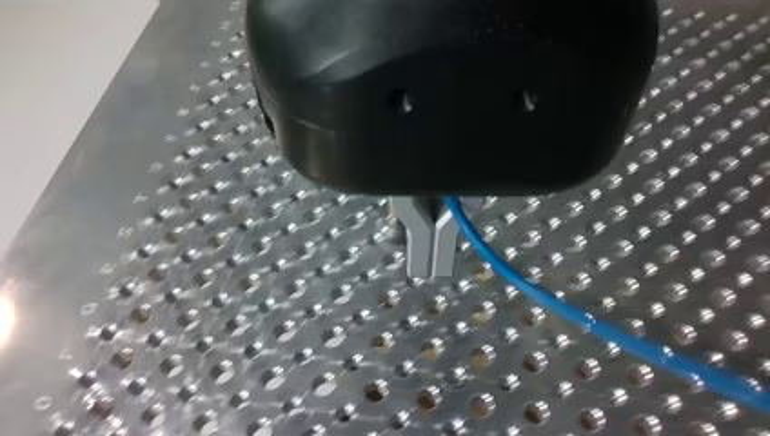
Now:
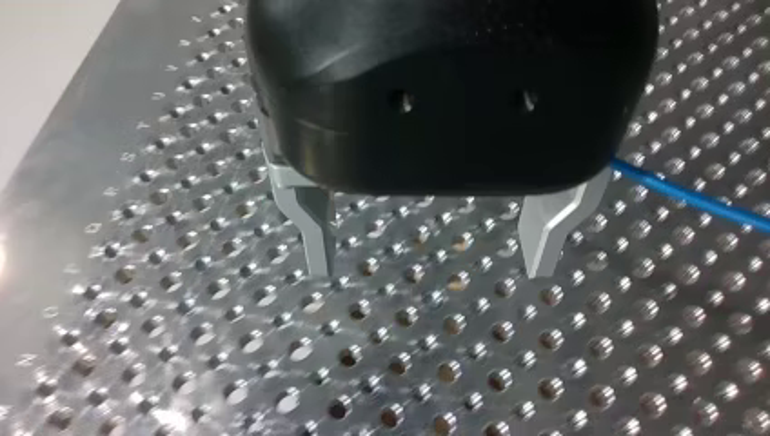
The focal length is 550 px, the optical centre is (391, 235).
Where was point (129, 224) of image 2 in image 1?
[144, 263]
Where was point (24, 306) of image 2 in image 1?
[38, 351]
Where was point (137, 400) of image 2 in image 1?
out of view
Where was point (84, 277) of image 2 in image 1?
[99, 318]
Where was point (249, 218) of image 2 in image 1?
[265, 255]
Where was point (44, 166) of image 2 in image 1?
[57, 210]
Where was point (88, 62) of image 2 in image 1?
[100, 108]
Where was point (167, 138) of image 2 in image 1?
[180, 179]
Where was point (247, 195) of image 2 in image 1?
[262, 231]
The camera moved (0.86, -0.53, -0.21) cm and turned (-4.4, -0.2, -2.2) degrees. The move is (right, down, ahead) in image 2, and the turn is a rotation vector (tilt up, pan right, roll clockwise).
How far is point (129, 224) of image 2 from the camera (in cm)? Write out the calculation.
Match in image 1: (144, 263)
Lens distortion: small
Without the rotation = (144, 263) rotated by (4.4, 0.2, 2.2) degrees = (146, 211)
Shift in x = 146 − 129 = 17 px
Pixels from centre = 146 − 391 = -245 px
Depth = (focal length × move right − pixels from centre × move ahead) / shift = (550 × 0.86 − (-245) × (-0.21)) / 17 = (473 − 51.45) / 17 = 421.55 / 17 = 24.8 cm
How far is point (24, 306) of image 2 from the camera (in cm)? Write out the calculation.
Match in image 1: (38, 351)
Lens distortion: small
Without the rotation = (38, 351) rotated by (4.4, 0.2, 2.2) degrees = (42, 294)
Shift in x = 42 − 24 = 18 px
Pixels from centre = 42 − 391 = -349 px
Depth = (focal length × move right − pixels from centre × move ahead) / shift = (550 × 0.86 − (-349) × (-0.21)) / 18 = (473 − 73.29) / 18 = 399.71 / 18 = 22.2 cm
